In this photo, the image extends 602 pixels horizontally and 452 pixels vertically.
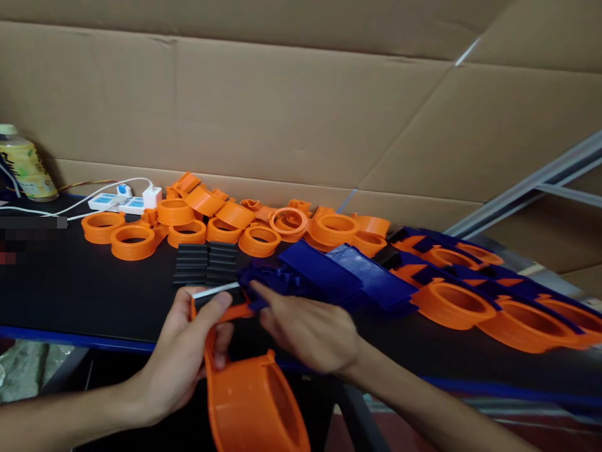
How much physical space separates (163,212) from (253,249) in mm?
206

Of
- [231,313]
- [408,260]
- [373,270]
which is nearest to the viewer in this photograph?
[231,313]

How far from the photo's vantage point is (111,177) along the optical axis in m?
0.35

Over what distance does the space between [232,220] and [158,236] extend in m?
0.16

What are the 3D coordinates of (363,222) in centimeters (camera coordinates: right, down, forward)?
(12.6, -1.0, 55.4)

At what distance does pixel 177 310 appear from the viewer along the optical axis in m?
0.18

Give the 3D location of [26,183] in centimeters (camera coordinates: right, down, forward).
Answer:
(-54.7, -11.9, 22.8)

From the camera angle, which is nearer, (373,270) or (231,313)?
(231,313)

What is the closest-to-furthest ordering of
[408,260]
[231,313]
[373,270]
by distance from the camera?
[231,313] < [373,270] < [408,260]

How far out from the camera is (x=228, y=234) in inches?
15.25

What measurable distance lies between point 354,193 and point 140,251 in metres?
0.51

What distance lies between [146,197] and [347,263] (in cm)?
42.6

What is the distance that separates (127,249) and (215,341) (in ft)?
0.77

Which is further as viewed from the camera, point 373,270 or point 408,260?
point 408,260

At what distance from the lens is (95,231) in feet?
0.84

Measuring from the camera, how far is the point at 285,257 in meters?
0.37

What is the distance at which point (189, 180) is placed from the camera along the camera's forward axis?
0.39 metres

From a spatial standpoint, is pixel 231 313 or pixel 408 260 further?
pixel 408 260

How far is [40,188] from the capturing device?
252 millimetres

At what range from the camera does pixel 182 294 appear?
207mm

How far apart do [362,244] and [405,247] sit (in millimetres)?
156

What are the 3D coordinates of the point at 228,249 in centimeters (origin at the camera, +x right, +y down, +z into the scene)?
(-12.8, 6.0, 36.8)

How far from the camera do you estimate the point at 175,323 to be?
0.17 meters
